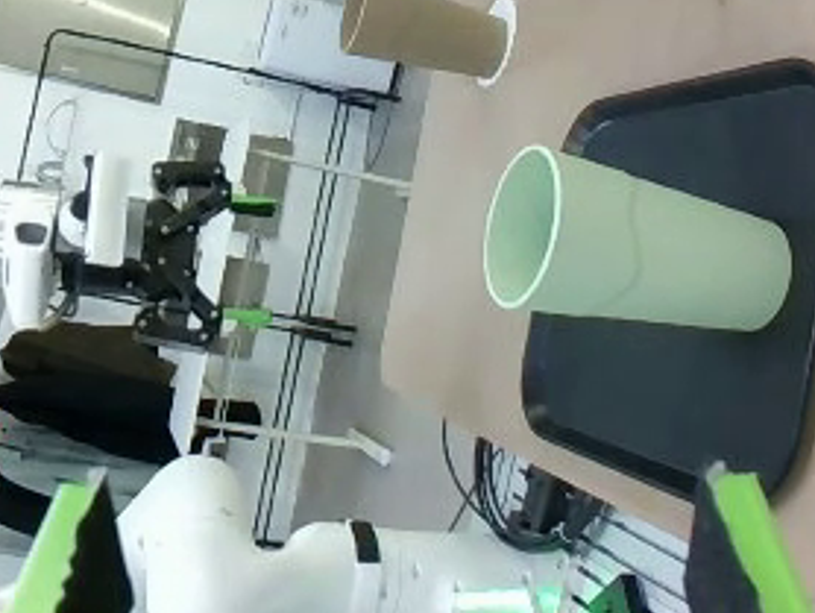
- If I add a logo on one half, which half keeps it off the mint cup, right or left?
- Left.
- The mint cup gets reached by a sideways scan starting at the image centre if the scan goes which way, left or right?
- Right.
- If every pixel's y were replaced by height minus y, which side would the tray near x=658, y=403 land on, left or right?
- Right.
